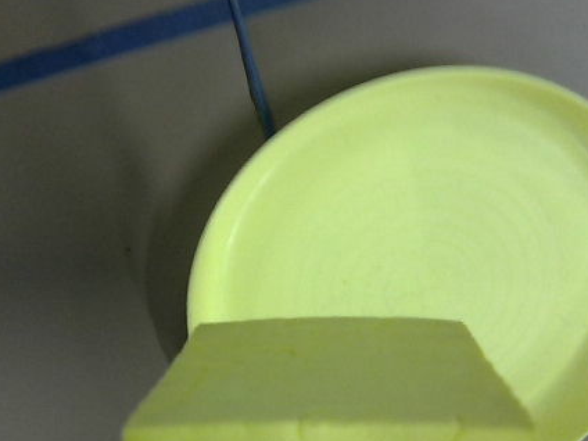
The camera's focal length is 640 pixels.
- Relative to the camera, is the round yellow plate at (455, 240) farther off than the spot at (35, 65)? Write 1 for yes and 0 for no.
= 1
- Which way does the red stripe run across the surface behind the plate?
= The stripe is blue, not red.
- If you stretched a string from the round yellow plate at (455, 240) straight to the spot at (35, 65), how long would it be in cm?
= 17.8
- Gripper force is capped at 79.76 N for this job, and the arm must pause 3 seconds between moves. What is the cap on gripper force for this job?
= 79.76 N
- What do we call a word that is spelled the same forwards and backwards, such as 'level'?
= It is called a palindrome.
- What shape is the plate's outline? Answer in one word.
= Round
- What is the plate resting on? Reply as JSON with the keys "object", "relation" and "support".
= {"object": "plate", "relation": "on", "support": "grey surface"}
